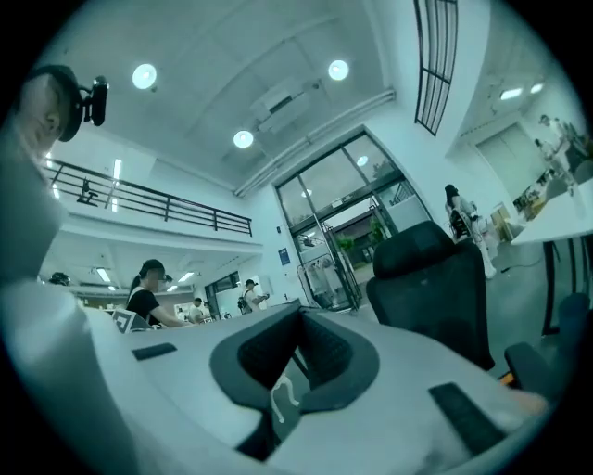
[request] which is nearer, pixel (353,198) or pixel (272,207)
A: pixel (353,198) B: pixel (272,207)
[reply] A: pixel (353,198)
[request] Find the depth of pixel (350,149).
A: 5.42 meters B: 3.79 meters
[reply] B: 3.79 meters
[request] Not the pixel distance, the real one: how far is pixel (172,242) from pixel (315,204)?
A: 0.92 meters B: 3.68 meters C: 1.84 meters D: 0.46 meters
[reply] B: 3.68 meters
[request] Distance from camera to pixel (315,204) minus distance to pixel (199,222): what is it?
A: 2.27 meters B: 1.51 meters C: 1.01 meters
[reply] C: 1.01 meters
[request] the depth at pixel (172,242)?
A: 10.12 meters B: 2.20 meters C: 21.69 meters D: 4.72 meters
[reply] B: 2.20 meters
